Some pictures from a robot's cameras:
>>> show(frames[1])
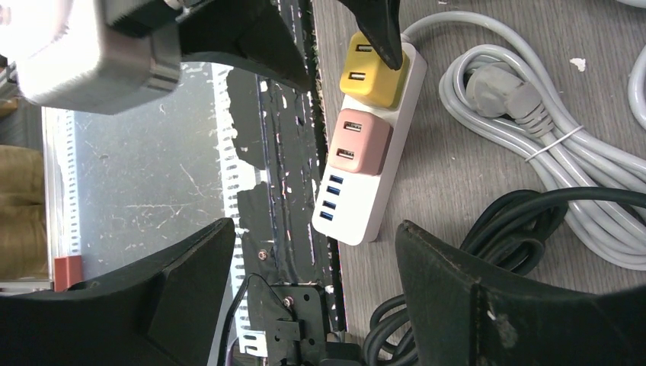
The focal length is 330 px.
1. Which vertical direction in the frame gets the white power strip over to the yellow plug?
up
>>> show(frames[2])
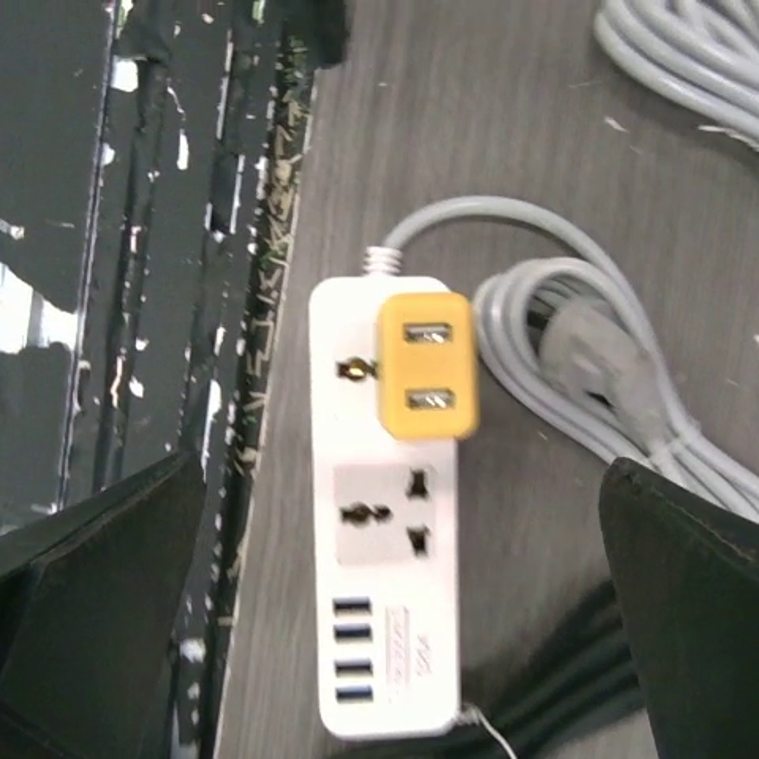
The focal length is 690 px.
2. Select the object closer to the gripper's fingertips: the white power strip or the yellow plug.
the yellow plug
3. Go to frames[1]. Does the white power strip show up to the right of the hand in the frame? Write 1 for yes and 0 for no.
1
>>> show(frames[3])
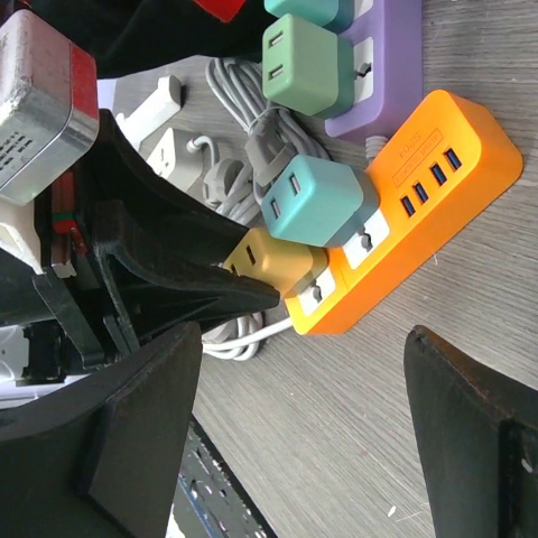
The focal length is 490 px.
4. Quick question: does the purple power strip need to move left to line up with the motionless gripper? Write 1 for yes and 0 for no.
1
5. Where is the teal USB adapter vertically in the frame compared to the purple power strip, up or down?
down
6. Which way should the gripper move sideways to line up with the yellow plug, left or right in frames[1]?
right
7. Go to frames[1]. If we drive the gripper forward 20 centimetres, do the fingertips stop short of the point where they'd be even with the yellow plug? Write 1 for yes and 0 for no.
0
